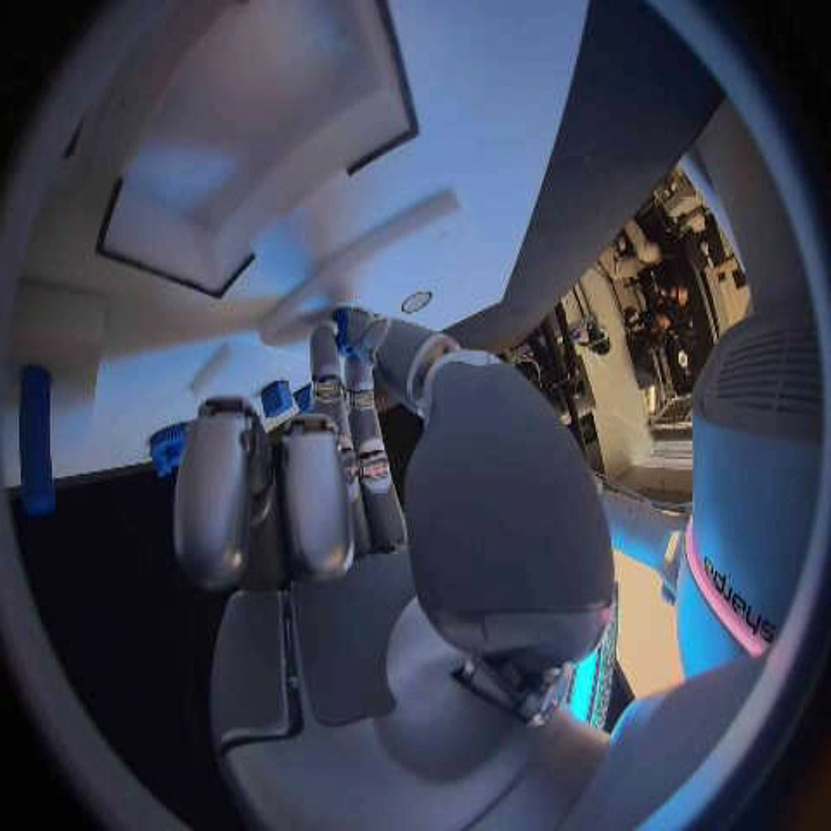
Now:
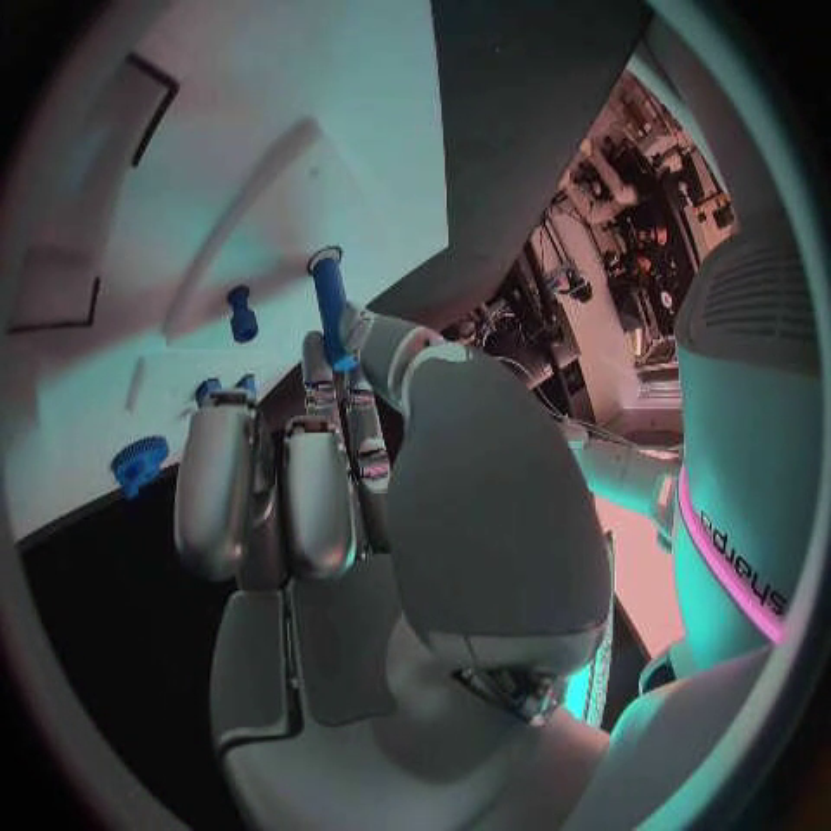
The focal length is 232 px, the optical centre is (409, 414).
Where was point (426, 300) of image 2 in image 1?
[469, 342]
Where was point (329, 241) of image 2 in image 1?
[427, 287]
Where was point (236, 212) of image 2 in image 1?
[378, 245]
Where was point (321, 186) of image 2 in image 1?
[440, 244]
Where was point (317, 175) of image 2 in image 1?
[441, 235]
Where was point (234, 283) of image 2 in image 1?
[349, 301]
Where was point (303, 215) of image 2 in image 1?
[420, 263]
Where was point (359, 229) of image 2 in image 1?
[448, 280]
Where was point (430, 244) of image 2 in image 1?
[489, 298]
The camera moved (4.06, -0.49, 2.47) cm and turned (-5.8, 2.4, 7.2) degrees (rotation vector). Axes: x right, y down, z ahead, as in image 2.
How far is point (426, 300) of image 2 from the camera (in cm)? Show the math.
In image 1: (469, 342)
Lens distortion: too large to triangulate
Depth ≈ 32.8 cm
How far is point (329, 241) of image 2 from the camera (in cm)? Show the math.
In image 1: (427, 287)
Lens distortion: too large to triangulate
Depth ≈ 11.2 cm
